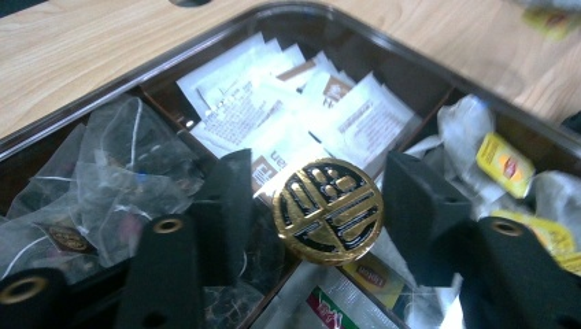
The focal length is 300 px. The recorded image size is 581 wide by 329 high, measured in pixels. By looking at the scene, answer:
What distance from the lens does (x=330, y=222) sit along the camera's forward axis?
9.1 centimetres

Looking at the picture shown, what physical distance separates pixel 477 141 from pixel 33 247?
0.672ft

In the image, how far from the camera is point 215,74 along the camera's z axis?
18.9cm

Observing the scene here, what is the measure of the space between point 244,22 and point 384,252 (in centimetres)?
15.9

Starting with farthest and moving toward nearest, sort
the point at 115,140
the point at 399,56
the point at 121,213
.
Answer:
the point at 399,56, the point at 115,140, the point at 121,213

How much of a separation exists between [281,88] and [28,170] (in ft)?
0.453

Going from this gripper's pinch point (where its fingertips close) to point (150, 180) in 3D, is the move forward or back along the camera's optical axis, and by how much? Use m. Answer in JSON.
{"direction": "forward", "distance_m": 0.023}

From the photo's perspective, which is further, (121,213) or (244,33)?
(244,33)

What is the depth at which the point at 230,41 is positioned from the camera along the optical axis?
0.190m

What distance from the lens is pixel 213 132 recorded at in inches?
6.74

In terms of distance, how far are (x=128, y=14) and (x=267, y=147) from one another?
237 millimetres

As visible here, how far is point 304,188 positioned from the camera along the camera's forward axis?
0.321 feet

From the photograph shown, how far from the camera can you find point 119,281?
0.066 metres

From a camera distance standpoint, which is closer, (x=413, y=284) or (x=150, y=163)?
(x=413, y=284)

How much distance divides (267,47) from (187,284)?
0.186 metres

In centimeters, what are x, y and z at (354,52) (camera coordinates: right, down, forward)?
(4.4, -7.7, 20.4)

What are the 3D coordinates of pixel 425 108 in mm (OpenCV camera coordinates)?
(85, -35, 187)

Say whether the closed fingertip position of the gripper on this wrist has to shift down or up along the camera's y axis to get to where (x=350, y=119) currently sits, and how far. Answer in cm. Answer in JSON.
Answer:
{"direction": "up", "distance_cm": 3.5}

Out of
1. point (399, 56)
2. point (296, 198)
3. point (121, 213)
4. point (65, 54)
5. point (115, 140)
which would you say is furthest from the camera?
point (65, 54)

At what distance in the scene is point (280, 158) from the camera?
0.159 metres

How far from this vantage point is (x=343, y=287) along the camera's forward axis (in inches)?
4.20

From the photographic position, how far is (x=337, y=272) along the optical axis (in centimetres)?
10.9

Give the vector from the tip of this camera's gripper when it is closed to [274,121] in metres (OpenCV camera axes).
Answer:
(-0.018, -0.031, 0.051)

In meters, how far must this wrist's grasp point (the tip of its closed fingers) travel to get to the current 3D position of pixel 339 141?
0.068

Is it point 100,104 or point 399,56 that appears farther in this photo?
point 399,56

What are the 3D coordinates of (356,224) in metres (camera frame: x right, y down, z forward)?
(0.020, 0.018, 0.091)

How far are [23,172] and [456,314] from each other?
0.622 feet
